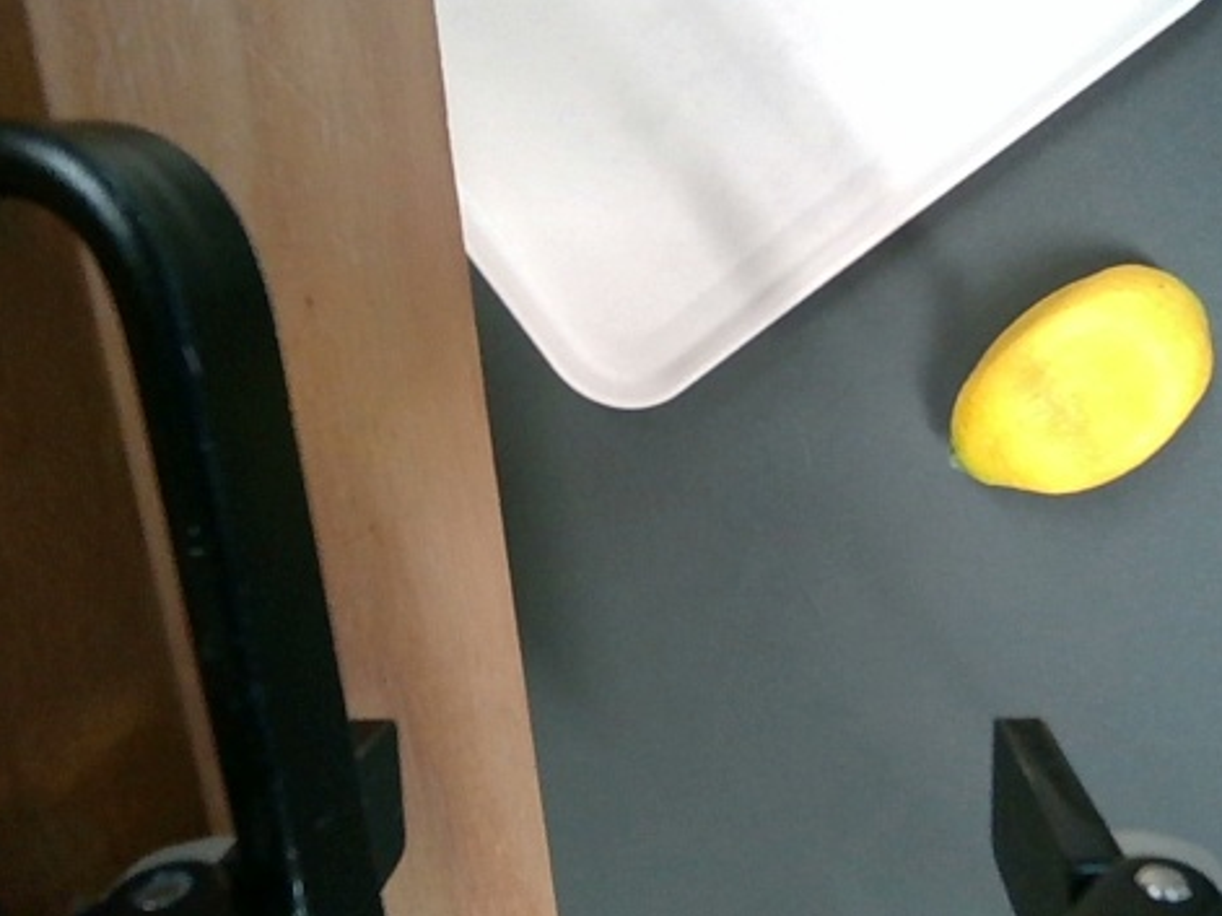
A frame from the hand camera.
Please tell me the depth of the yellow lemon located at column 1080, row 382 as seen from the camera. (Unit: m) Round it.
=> The camera is separated from the yellow lemon located at column 1080, row 382 by 0.29 m.
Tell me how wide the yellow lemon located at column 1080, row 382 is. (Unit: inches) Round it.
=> Side to side, the width of the yellow lemon located at column 1080, row 382 is about 2 in.
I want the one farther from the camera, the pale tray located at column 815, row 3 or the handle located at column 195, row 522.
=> Between the pale tray located at column 815, row 3 and the handle located at column 195, row 522, the greater distance from the camera belongs to the pale tray.
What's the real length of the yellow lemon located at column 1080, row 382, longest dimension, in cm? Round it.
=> In the real world, the longest dimension of the yellow lemon located at column 1080, row 382 is about 8 cm.
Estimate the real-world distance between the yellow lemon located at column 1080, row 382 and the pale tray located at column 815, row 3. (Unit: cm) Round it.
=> The yellow lemon located at column 1080, row 382 and the pale tray located at column 815, row 3 sit about 14 cm from each other.
